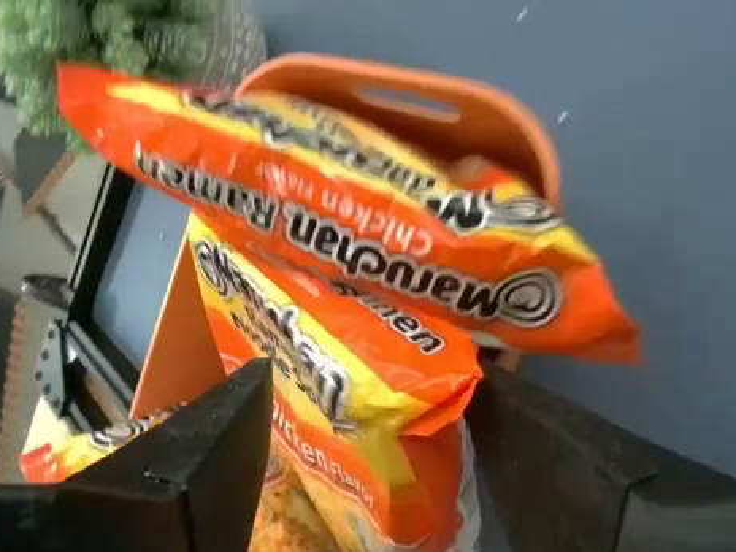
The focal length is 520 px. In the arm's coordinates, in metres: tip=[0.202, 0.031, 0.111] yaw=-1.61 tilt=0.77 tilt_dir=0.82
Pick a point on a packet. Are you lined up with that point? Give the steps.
Packet: at (324, 195)
Going straight down, the gripper lands at: (370, 380)
Error right in the image ≈ -0.011 m
Error up in the image ≈ 0.042 m
Image right, in the arm's axes = (cos(yaw), sin(yaw)) = (cos(-1.61), sin(-1.61)) = (-0.039, -0.999)
Image up, in the arm's axes = (-sin(yaw), cos(yaw)) = (0.999, -0.039)
Move = error right * image right + error up * image up = -0.011 * (-0.039, -0.999) + 0.042 * (0.999, -0.039) = (0.042, 0.009) m
Goal = tip + move = (0.202, 0.031) + (0.042, 0.009) = (0.244, 0.040) m
Distance to move = sqrt(0.042^2 + 0.009^2) = 0.043 m
Lined up (within 0.02 m)? 0.043 >= 0.02, so no
